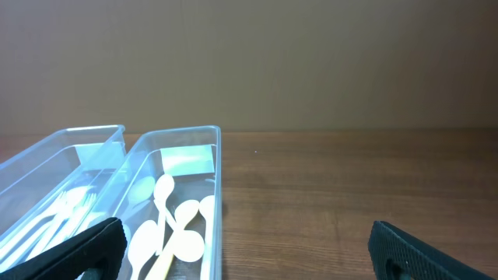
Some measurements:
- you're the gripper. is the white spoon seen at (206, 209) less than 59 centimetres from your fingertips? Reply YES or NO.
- YES
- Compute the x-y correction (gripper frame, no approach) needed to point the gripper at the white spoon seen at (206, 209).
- 6.0 centimetres to the left, 17.6 centimetres down
